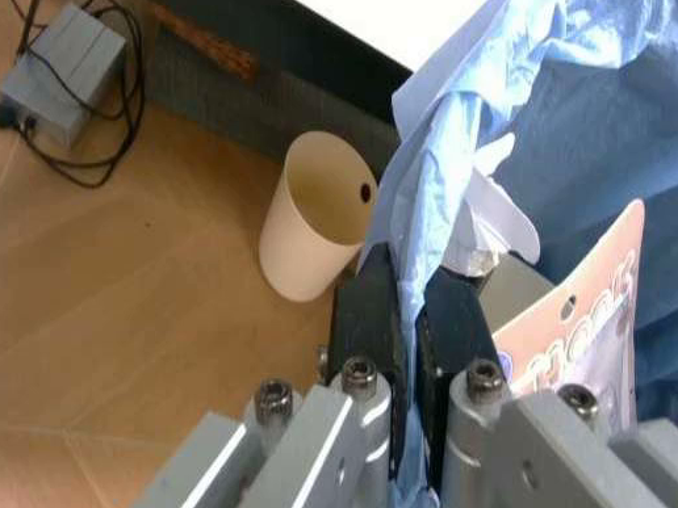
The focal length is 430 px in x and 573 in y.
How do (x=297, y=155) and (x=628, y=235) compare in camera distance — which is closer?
(x=628, y=235)

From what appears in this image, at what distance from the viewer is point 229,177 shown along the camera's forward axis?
1.083 meters

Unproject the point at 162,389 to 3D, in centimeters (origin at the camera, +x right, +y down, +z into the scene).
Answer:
(-33.8, 19.5, 83.0)

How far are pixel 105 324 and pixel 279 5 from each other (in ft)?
2.543

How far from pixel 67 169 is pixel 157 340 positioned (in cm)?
32.7

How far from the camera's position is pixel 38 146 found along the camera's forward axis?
2.935 feet

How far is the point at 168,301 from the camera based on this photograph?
899 mm

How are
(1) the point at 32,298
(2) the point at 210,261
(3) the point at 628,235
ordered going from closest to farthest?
(3) the point at 628,235 → (1) the point at 32,298 → (2) the point at 210,261

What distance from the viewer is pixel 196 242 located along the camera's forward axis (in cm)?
97.7

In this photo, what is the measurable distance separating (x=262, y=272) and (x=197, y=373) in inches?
9.34

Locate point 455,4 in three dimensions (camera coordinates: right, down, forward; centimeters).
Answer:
(7.3, -11.6, 26.5)

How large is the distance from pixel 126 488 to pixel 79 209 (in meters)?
0.429

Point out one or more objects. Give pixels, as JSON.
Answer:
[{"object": "cream bin", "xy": [318, 214]}]

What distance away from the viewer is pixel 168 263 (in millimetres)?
930

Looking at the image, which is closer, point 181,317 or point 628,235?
point 628,235

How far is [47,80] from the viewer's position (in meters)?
0.906

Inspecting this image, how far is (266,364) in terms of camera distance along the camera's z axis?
3.090 ft

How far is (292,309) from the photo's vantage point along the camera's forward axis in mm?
1028
